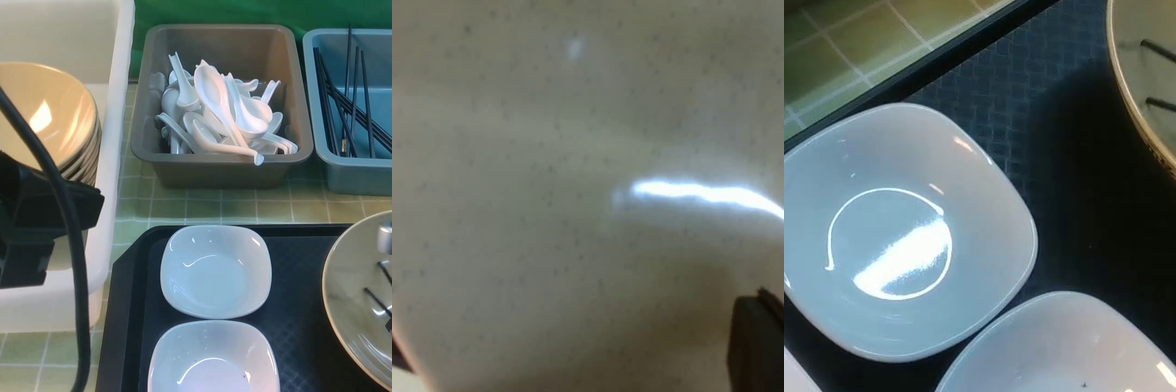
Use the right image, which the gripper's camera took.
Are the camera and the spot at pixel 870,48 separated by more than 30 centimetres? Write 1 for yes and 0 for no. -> 1
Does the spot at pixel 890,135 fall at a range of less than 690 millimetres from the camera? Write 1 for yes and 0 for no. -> 1
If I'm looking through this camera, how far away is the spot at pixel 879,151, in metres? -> The depth is 0.421 metres.
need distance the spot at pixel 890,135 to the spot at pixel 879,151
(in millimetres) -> It's about 10 millimetres.
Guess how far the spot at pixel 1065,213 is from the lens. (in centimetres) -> Roughly 45.1 centimetres from the viewpoint.
